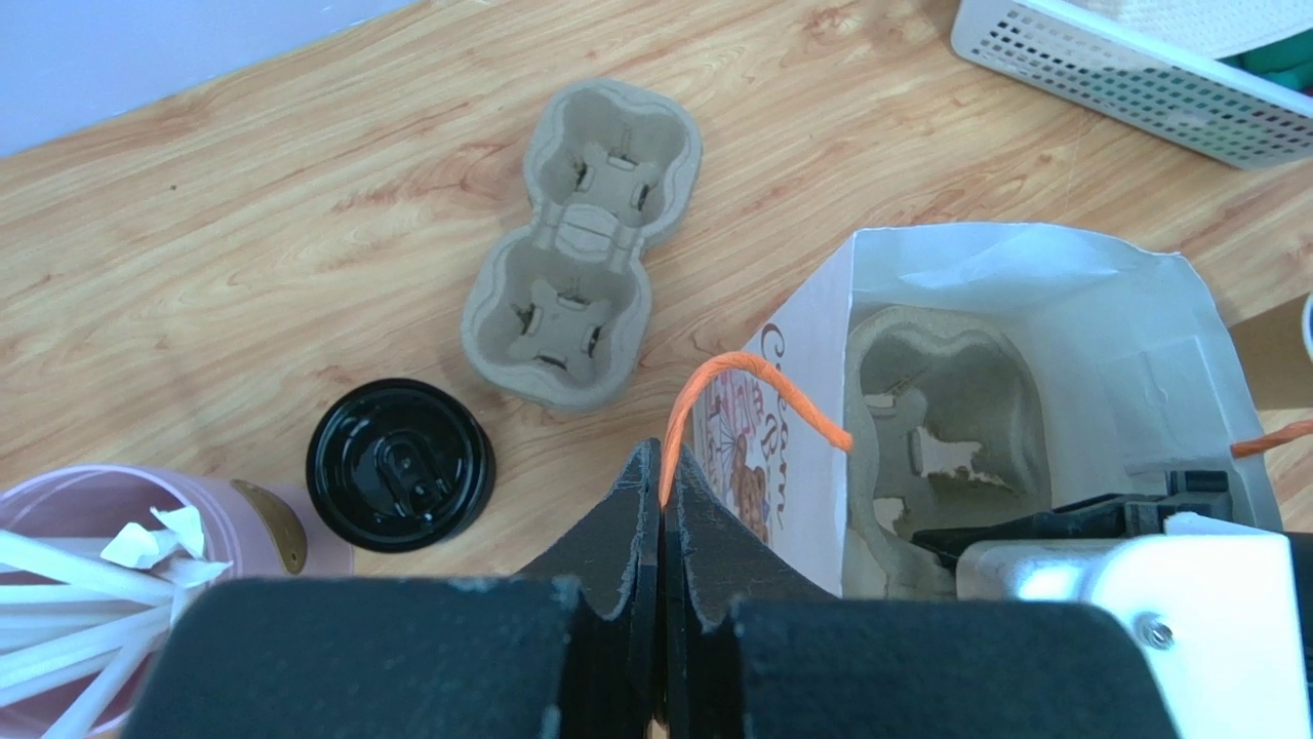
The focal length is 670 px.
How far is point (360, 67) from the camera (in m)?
0.486
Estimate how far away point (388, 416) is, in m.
0.351
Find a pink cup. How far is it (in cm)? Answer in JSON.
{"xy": [267, 532], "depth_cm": 31.5}
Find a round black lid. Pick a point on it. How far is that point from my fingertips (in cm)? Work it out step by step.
Where the fingertips would meet: at (662, 461), depth ≈ 14.9 cm
Round black lid: at (398, 460), depth ≈ 35.5 cm
Forward = object depth − fingertip depth = 35.5 − 14.9 = 20.6 cm
Right of the fingertips ≈ -14.2 cm
Down from the fingertips ≈ 2.6 cm
Straight-line distance = √(forward² + right² + down²) = √(20.6² + (-14.2)² + 2.6²) = 25.2 cm
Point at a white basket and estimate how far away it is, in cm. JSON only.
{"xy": [1196, 101], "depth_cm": 47.7}
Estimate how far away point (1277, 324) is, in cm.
44.0
